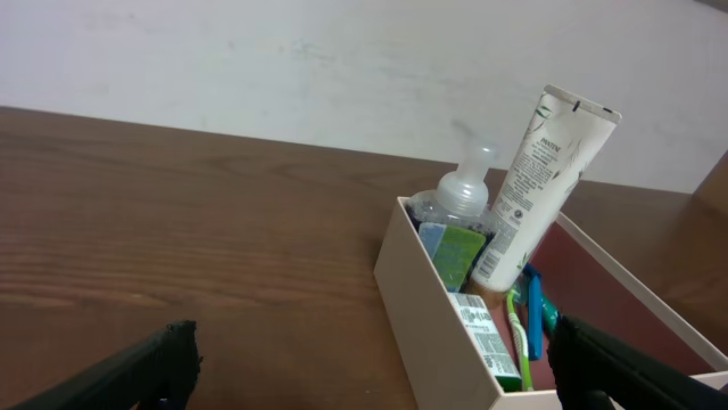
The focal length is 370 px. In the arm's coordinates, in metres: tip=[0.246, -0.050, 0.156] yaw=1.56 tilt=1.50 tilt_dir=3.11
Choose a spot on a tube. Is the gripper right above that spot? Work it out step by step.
Tube: at (572, 124)
Spot straight below the gripper: below the picture
Error right in the picture ≈ 0.159 m
Error up in the picture ≈ 0.212 m
Picture right, in the arm's axes = (cos(yaw), sin(yaw)) = (cos(1.56), sin(1.56)) = (0.011, 1.000)
Picture up, in the arm's axes = (-sin(yaw), cos(yaw)) = (-1.000, 0.011)
Move = error right × picture right + error up × picture up = 0.159 × (0.011, 1.000) + 0.212 × (-1.000, 0.011) = (-0.210, 0.161) m
Goal = tip + move = (0.246, -0.050) + (-0.210, 0.161) = (0.036, 0.111) m
Length of the move = √((-0.210)² + 0.161²) = 0.265 m
Lined up (within 0.02 m)? 0.265 ≥ 0.02, so no
